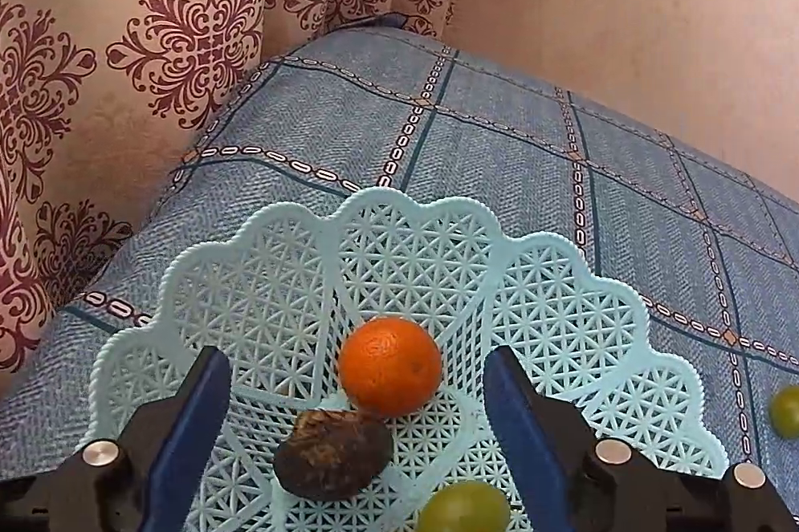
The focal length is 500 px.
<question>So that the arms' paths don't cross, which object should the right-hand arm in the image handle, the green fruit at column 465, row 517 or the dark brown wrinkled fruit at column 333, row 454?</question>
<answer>the green fruit</answer>
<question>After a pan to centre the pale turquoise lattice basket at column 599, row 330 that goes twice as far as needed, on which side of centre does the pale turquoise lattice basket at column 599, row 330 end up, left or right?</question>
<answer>left</answer>
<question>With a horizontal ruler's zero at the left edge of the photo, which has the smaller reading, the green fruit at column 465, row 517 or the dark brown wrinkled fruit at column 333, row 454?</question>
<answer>the dark brown wrinkled fruit</answer>
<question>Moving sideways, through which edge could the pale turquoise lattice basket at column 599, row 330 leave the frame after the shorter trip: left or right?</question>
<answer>right</answer>
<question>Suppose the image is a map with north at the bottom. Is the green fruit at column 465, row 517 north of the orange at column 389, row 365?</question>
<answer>yes</answer>
